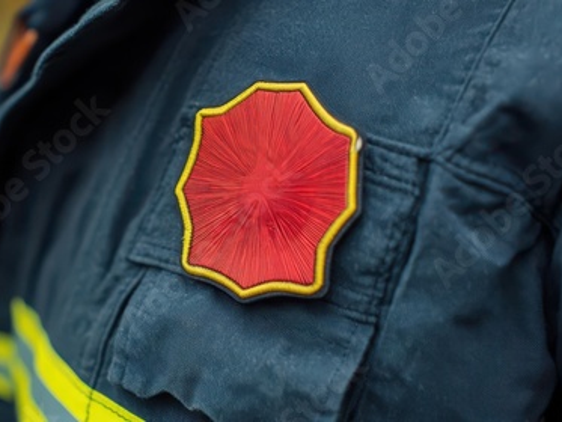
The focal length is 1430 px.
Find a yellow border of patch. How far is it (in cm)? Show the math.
Position in the image: (329, 234)
Endpoints: (247, 299), (299, 82)
Apparent span = sqrt((299 - 247)^2 + (299 - 82)^2) = 223 px
True span ≈ 9.2 cm
Distance = focal length * true span / apparent span = 1430 * 9.2 / 223 = 59.0 cm
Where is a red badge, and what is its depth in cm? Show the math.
Position in the image: (267, 192)
Endpoints: (243, 299), (291, 83)
Apparent span = sqrt((291 - 243)^2 + (299 - 83)^2) = 221 px
True span ≈ 9.4 cm
Distance = focal length * true span / apparent span = 1430 * 9.4 / 221 = 60.8 cm
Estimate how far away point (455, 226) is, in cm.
57.1
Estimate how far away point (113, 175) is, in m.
0.686
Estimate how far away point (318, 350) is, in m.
0.588
